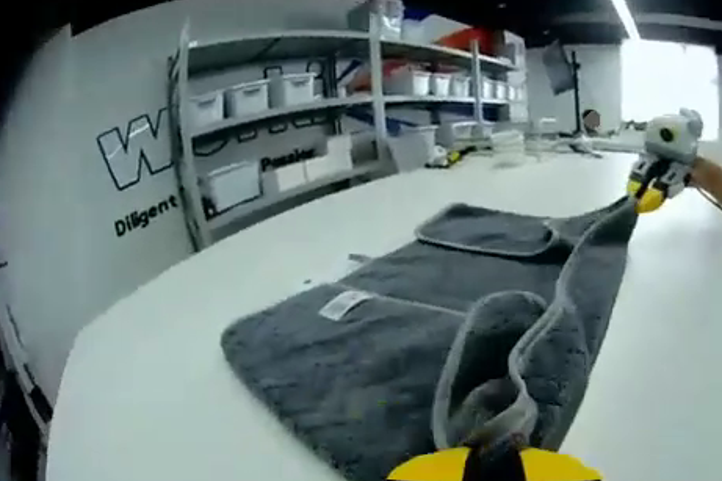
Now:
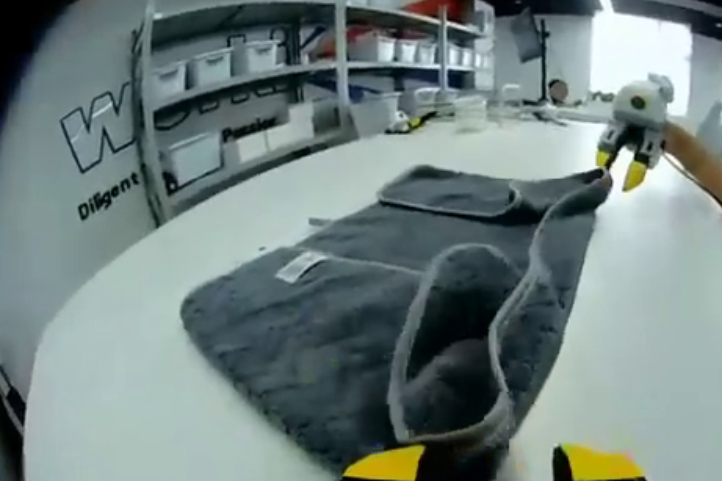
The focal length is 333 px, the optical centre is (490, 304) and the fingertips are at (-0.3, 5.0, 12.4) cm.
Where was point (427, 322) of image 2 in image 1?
[466, 362]
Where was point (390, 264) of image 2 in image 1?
[433, 304]
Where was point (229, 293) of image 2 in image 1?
[272, 329]
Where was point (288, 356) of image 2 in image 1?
[337, 395]
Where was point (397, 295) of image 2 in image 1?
[441, 337]
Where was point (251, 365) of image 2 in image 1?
[299, 402]
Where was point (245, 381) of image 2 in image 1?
[292, 416]
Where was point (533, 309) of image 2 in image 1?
[559, 334]
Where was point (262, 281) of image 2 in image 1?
[306, 317]
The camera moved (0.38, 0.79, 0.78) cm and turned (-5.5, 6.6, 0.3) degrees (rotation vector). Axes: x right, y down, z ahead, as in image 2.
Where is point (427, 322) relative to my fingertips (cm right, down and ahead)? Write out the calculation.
Match in image 1: (466, 362)
Lens distortion: small
With the camera's turn undone = (466, 362) rotated by (5.5, -6.6, -0.3) degrees = (428, 330)
Disparity in y = 330 - 322 = 8 px, too small to triangulate
Estimated depth ≈ 17.2 cm
Right of the camera = (x - centre x) · depth / focal length = (427 - 490) · 17.2 / 333 = -3.3 cm
Down from the camera = (y - centre y) · depth / focal length = (322 - 304) · 17.2 / 333 = 0.9 cm
Offset = (right, down, depth) - fingertips = (-3.3, 0.9, 17.2) - (-0.3, 5.0, 12.4) = (-3.0, -4.1, 4.8) cm
Would closing now pinch that exact spot? no
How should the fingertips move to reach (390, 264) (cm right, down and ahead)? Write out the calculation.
Match in image 1: (433, 304)
Lens distortion: small
With the camera's turn undone = (433, 304) rotated by (5.5, -6.6, -0.3) degrees = (392, 272)
Disparity in y = 272 - 264 = 8 px, too small to triangulate
Estimated depth ≈ 27.5 cm
Right of the camera ≈ -8.6 cm
Down from the camera ≈ -3.4 cm
Offset = (right, down, depth) - fingertips = (-8.6, -3.4, 27.5) - (-0.3, 5.0, 12.4) = (-8.3, -8.4, 15.1) cm
Would closing now pinch that exact spot? no
